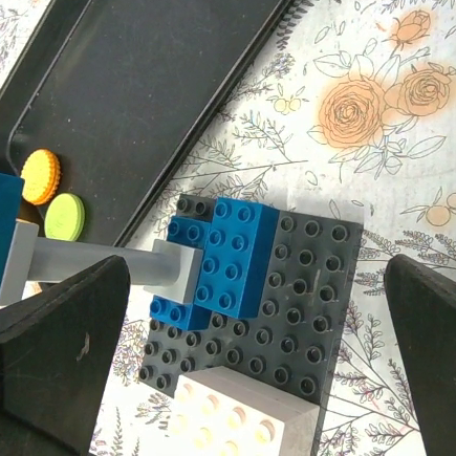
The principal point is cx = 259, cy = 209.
**Give the orange cookie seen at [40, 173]'s location relative to the fingertip point as (x, y, z) in cm; axes follow the camera with x right, y down, z forward.**
(-18.9, -5.0, 24.3)

